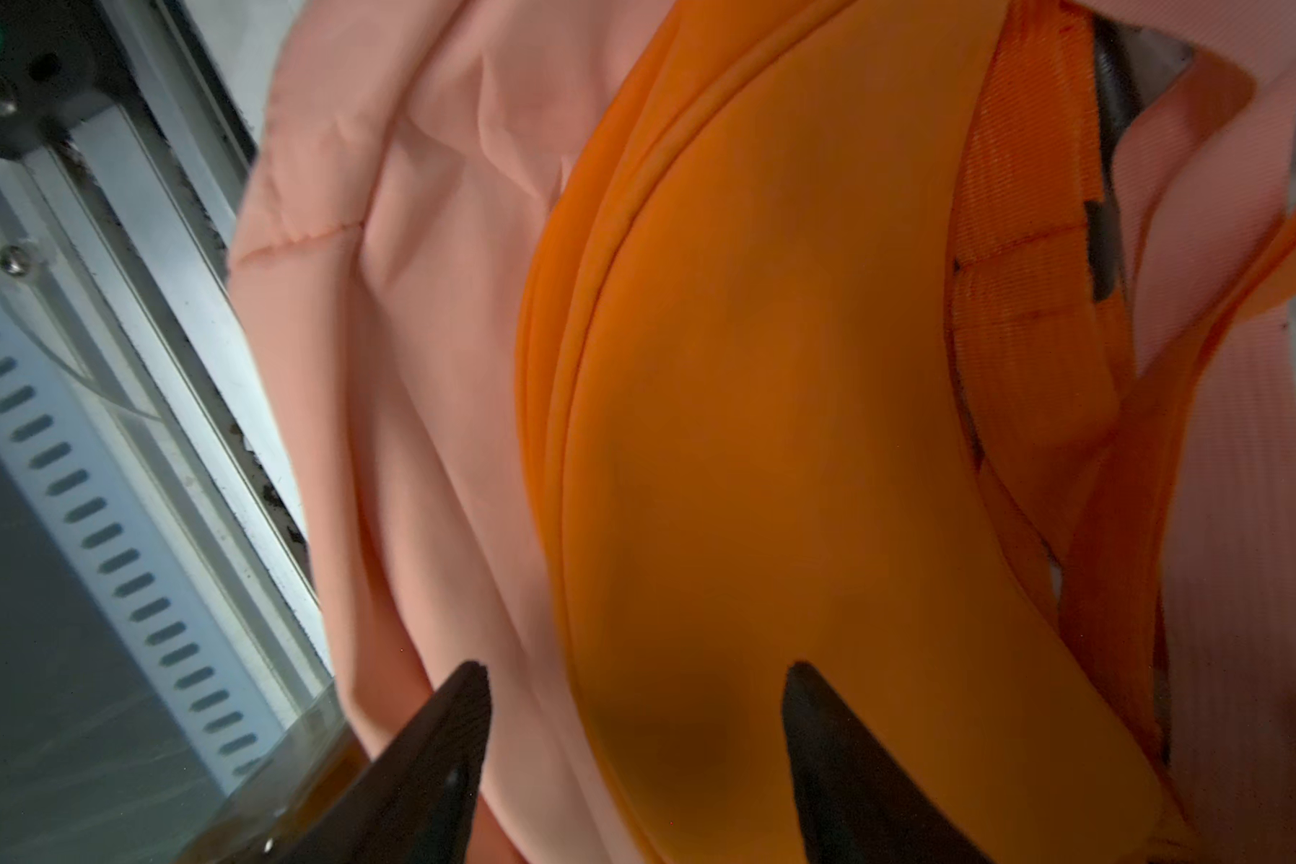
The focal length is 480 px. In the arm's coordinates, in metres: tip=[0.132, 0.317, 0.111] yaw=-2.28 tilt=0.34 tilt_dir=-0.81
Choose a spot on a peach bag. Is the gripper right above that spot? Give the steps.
Peach bag: at (429, 375)
Going straight down, the gripper lands at: (634, 522)
Gap right in the image ≈ -0.044 m
Gap up in the image ≈ 0.059 m
Image right, in the arm's axes = (cos(yaw), sin(yaw)) = (cos(-2.28), sin(-2.28)) = (-0.651, -0.759)
Image up, in the arm's axes = (-sin(yaw), cos(yaw)) = (0.759, -0.651)
Move = gap right · image right + gap up · image up = -0.044 · (-0.651, -0.759) + 0.059 · (0.759, -0.651) = (0.073, -0.005) m
New position = tip + move = (0.132, 0.317) + (0.073, -0.005) = (0.205, 0.312) m
Distance to move = √(0.073² + (-0.005)²) = 0.073 m
Lined up (within 0.02 m)? 0.073 ≥ 0.02, so no
